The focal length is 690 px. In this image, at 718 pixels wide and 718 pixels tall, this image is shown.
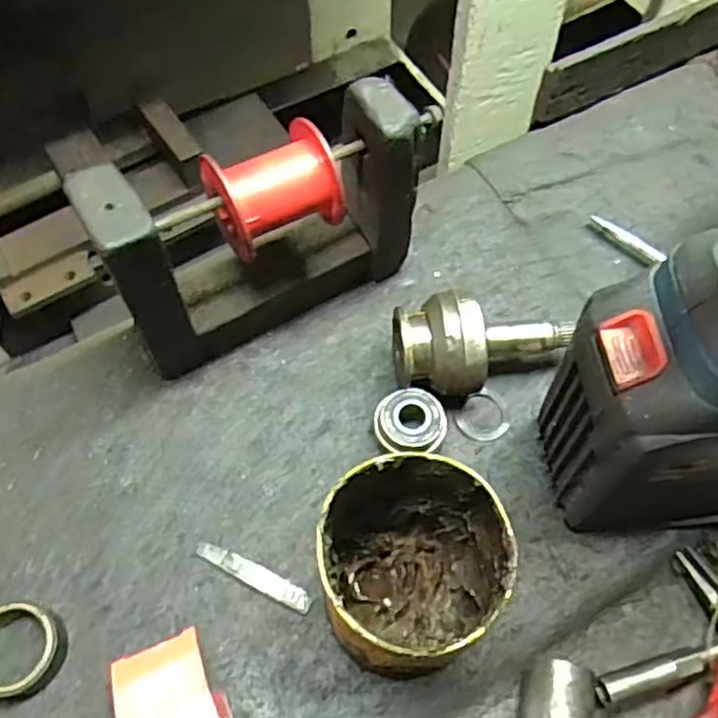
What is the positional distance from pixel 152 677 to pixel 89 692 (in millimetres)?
49

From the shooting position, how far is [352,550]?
0.35m

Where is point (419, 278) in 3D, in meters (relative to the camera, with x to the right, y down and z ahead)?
(0.039, -0.052, 0.448)

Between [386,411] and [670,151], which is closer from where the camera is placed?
[386,411]

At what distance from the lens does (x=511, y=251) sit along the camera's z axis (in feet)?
1.52

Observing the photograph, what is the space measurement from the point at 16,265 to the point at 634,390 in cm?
55.1

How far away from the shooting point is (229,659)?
1.121 ft

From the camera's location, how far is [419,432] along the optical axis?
372 mm

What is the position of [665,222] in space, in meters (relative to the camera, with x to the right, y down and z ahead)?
(0.215, -0.095, 0.485)

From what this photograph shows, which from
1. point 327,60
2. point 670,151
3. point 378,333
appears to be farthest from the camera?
point 327,60

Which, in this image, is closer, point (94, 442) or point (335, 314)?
point (94, 442)

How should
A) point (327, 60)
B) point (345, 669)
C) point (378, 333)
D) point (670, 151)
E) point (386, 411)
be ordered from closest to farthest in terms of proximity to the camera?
point (345, 669)
point (386, 411)
point (378, 333)
point (670, 151)
point (327, 60)

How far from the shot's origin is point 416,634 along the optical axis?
315 millimetres

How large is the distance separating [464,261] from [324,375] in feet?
0.41

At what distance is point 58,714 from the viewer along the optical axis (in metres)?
0.33

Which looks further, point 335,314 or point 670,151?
point 670,151

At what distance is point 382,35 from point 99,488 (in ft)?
2.44

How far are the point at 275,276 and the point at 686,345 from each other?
22.6cm

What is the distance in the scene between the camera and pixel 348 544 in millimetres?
346

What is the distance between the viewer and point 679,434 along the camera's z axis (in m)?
0.26

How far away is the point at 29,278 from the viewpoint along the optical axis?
0.62 m

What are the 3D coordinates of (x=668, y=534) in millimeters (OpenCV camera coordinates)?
(165, 93, 369)

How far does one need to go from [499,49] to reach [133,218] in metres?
0.44
